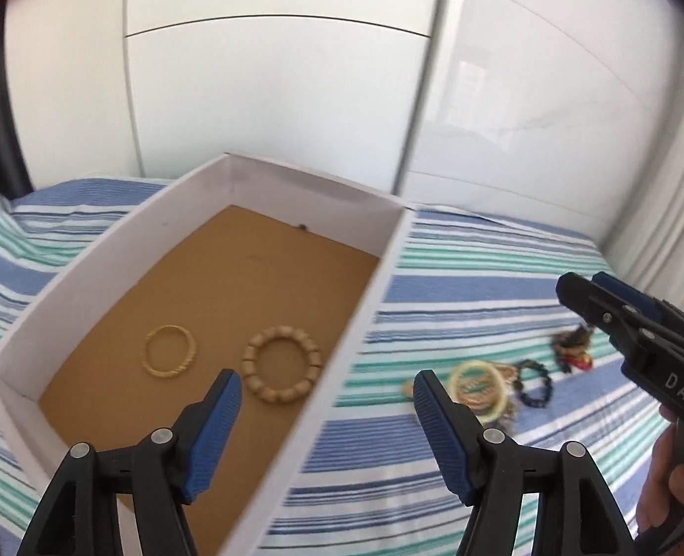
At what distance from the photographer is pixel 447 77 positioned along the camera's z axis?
16.16 inches

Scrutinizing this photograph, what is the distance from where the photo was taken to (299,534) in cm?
19.4

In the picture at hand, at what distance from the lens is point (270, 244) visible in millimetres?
440

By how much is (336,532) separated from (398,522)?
2.34 inches

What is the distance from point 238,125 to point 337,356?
1.416 ft

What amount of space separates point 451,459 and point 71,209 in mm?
635

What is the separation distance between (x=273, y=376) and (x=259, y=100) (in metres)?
0.423

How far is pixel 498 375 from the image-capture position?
31.9 centimetres

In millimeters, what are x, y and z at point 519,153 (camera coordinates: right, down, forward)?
(369, -261, 515)

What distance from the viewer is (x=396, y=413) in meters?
0.293

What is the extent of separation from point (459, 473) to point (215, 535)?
0.794 ft

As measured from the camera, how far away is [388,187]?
0.582 meters

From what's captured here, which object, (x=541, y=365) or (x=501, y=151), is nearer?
(x=541, y=365)

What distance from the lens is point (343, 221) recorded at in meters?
0.440

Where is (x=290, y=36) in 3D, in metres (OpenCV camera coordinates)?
(-0.072, -0.375, 0.356)

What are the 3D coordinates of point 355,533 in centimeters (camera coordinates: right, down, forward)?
(1.6, 22.7, 20.2)

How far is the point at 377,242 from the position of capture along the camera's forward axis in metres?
0.441

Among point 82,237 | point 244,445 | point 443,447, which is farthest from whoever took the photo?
point 82,237

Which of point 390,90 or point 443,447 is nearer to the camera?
point 443,447

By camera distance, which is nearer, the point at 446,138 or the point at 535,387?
the point at 535,387

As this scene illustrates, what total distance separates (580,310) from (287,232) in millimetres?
410

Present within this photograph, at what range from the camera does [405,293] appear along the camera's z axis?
1.365 ft

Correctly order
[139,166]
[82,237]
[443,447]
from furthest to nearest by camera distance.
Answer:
[139,166], [82,237], [443,447]
